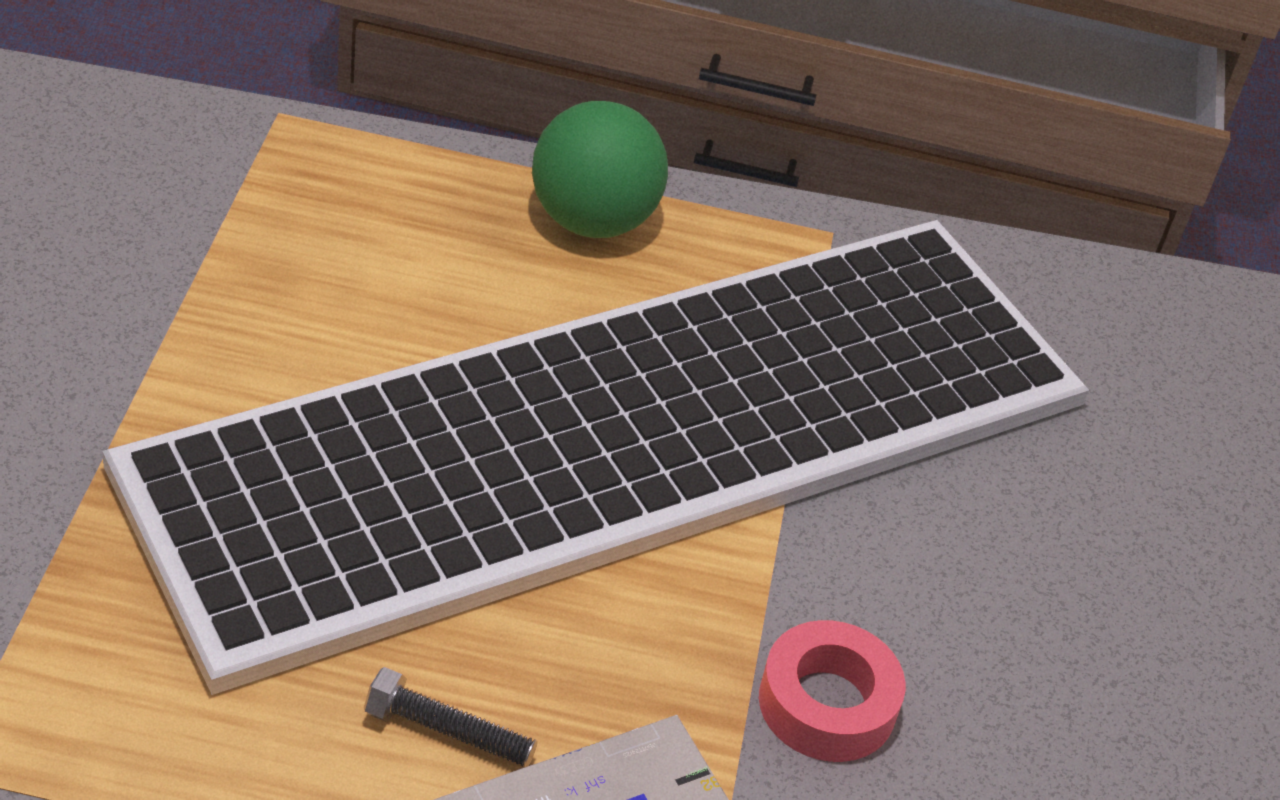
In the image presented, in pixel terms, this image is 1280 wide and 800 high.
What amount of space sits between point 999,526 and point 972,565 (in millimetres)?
29

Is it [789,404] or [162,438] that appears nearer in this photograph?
[162,438]

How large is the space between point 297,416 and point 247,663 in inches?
5.18

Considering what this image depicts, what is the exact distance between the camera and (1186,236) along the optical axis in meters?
2.236

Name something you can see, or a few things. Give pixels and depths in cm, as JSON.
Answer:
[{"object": "bolt", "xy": [444, 718], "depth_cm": 81.9}, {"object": "keyboard", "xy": [572, 447], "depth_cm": 92.3}]

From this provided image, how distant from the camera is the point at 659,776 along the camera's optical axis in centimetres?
78.3

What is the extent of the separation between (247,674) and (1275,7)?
1.243 meters

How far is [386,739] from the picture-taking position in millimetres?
824

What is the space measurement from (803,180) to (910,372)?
1199 millimetres

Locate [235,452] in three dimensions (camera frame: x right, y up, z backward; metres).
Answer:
(-0.172, -0.022, -0.896)

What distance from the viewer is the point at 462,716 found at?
819mm

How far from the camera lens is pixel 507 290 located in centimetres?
101.3

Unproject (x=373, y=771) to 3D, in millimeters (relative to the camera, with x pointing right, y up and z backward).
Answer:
(-103, -143, -813)

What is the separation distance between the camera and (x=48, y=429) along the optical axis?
91.5 cm

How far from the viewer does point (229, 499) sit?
877 mm

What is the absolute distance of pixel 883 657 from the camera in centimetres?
86.1

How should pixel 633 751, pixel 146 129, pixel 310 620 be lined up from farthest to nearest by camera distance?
pixel 146 129, pixel 310 620, pixel 633 751

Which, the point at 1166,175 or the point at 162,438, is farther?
the point at 1166,175
